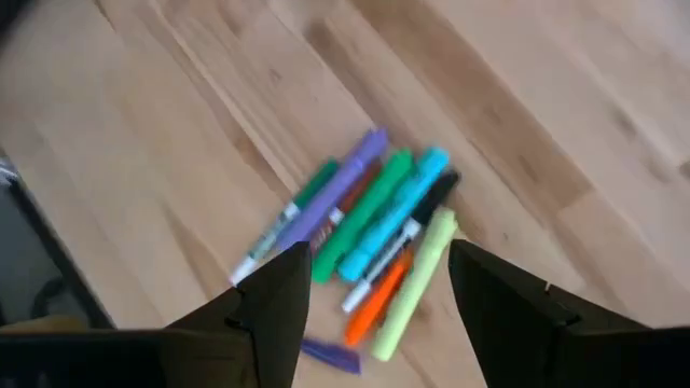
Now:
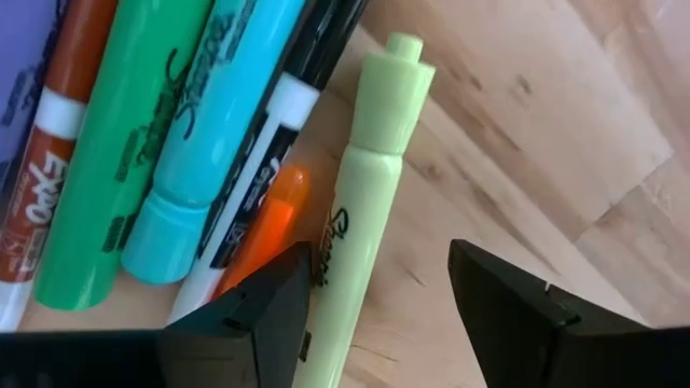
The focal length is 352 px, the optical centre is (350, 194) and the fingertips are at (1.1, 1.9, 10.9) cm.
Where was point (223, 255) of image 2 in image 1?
[374, 279]
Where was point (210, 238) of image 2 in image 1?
[371, 271]
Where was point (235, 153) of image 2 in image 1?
[387, 240]
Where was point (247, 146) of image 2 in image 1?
[393, 240]
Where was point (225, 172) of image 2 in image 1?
[381, 245]
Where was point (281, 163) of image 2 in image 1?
[403, 250]
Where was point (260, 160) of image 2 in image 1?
[396, 246]
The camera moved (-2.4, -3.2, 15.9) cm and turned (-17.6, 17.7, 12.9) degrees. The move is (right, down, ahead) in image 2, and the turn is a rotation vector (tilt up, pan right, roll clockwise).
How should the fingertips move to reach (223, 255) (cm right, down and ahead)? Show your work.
In image 1: (374, 279)
Lens distortion: small
Without the rotation = (374, 279) rotated by (17.6, -17.7, -12.9) degrees = (271, 175)
Shift in y = 175 - 255 = -80 px
Pixels from centre = 175 - 194 = -19 px
Depth = (focal length * move down - pixels from centre * move ahead) / shift = (352 * (-3.2) - (-19) * 15.9) / (-80) = (-1126.4 - (-302.1)) / (-80) = -824.3 / (-80) = 10.3 cm
Right of the camera = (x - centre x) * depth / focal length = (223 - 350) * 10.3 / 352 = -3.7 cm
Down from the camera = (y - centre y) * depth / focal length = (255 - 194) * 10.3 / 352 = 1.8 cm
Offset = (right, down, depth) - fingertips = (-3.7, 1.8, 10.3) - (1.1, 1.9, 10.9) = (-4.8, -0.1, -0.6) cm
If I closed now, would that point be between the fingertips? maybe
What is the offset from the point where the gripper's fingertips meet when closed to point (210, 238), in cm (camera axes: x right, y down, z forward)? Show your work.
In image 1: (371, 271)
Lens distortion: small
Without the rotation = (371, 271) rotated by (17.6, -17.7, -12.9) degrees = (266, 168)
Shift in y = 168 - 238 = -70 px
Pixels from centre = 168 - 194 = -26 px
Depth = (focal length * move down - pixels from centre * move ahead) / shift = (352 * (-3.2) - (-26) * 15.9) / (-70) = (-1126.4 - (-413.4)) / (-70) = -713 / (-70) = 10.2 cm
Right of the camera = (x - centre x) * depth / focal length = (210 - 350) * 10.2 / 352 = -4.1 cm
Down from the camera = (y - centre y) * depth / focal length = (238 - 194) * 10.2 / 352 = 1.3 cm
Offset = (right, down, depth) - fingertips = (-4.1, 1.3, 10.2) - (1.1, 1.9, 10.9) = (-5.2, -0.6, -0.7) cm
If I closed now, would that point be between the fingertips? no
